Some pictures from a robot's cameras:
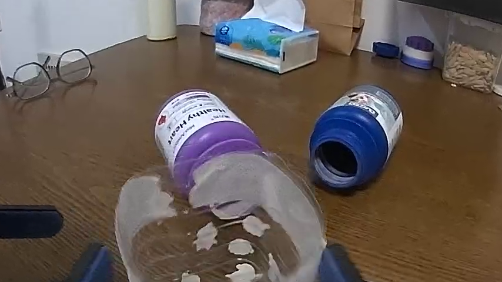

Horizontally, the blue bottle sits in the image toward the right.
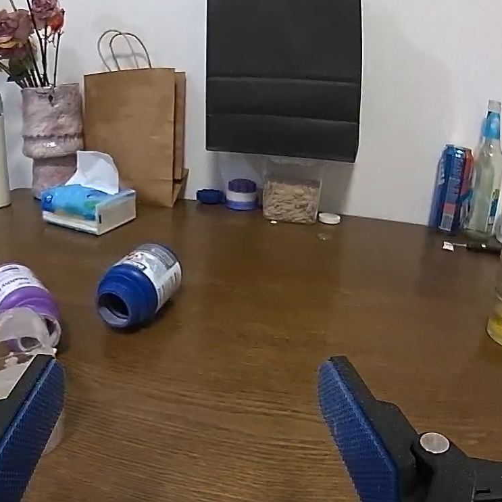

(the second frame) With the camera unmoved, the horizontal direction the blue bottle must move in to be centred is right.
